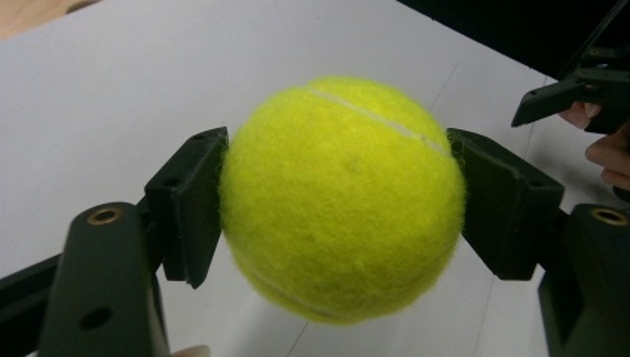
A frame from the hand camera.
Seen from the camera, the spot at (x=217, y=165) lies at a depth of ten centimetres.
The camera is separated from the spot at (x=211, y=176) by nine centimetres.
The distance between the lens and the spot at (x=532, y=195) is eight centimetres.
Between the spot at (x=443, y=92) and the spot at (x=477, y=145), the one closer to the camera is the spot at (x=477, y=145).
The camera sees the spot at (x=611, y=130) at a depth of twenty-three centimetres.
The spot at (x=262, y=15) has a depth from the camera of thirty-three centimetres.
